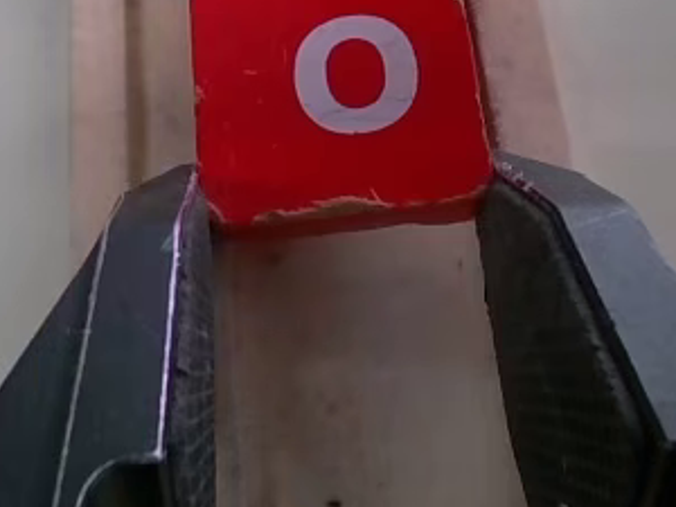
1. Is the distance from the camera to point (172,287) smaller than the distance from the camera to point (618,107)?
yes
2. What's the range from the camera to point (363,330) (inches)? Leave out the unit.
3.9
3. Depth reading at point (179,280) (inches)? Leave out the unit.
2.9
4. Say whether point (14,203) is located less than 3 inches from the camera that shot this.
no
5. please estimate depth for point (451,318)
I need it in inches. Leave out the unit.
4.0
6. Give the depth of point (300,158) relative to the camera. I need it in inches. Leave out the unit.
3.6
